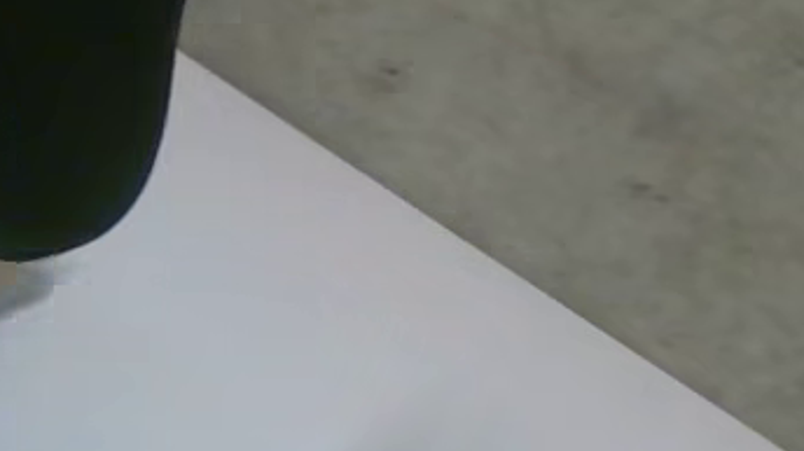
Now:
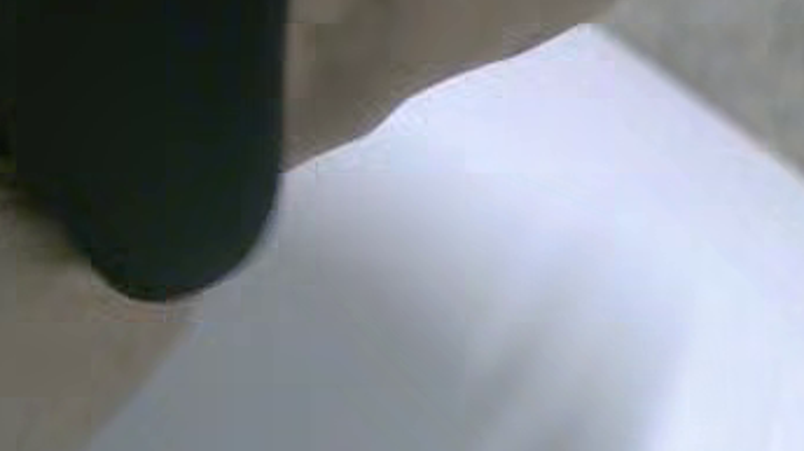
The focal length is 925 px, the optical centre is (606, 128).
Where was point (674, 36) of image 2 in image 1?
[566, 267]
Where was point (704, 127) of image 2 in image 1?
[597, 352]
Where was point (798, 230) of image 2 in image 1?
[685, 447]
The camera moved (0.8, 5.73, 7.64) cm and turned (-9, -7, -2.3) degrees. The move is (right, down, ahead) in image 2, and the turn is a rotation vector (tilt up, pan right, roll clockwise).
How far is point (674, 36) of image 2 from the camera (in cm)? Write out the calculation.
Match in image 1: (566, 267)
Lens distortion: small
Without the rotation = (566, 267) rotated by (9, 7, 2.3) degrees = (677, 121)
Parallax in y = 121 - 36 = 85 px
Pixels from centre = 121 - 128 = -7 px
Depth = (focal length × move down - pixels from centre × move ahead) / parallax = (925 × 5.73 - (-7) × 7.64) / 85 = (5300.25 - (-53.48)) / 85 = 5353.73 / 85 = 63.0 cm
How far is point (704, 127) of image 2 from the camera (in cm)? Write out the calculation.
Match in image 1: (597, 352)
Lens distortion: small
Without the rotation = (597, 352) rotated by (9, 7, 2.3) degrees = (703, 205)
Parallax in y = 205 - 127 = 78 px
Pixels from centre = 205 - 128 = 77 px
Depth = (focal length × move down - pixels from centre × move ahead) / parallax = (925 × 5.73 - 77 × 7.64) / 78 = (5300.25 - 588.28) / 78 = 4711.97 / 78 = 60.4 cm
